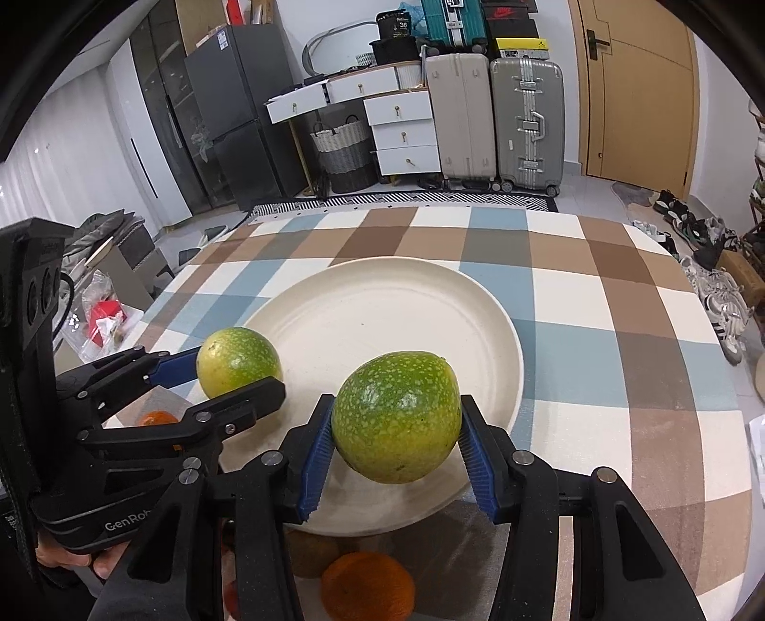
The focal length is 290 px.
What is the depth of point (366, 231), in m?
0.361
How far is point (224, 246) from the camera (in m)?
0.453
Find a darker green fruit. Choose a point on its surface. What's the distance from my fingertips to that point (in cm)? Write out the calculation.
Where the fingertips would meet: pixel (398, 411), depth ≈ 12.9 cm
Darker green fruit: pixel (396, 416), depth ≈ 9.2 cm
Forward = object depth − fingertip depth = 9.2 − 12.9 = -3.7 cm
Right of the fingertips ≈ -0.1 cm
Down from the fingertips ≈ -0.9 cm
Distance = √(forward² + right² + down²) = √((-3.7)² + (-0.1)² + (-0.9)²) = 3.8 cm
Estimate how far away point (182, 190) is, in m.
2.354
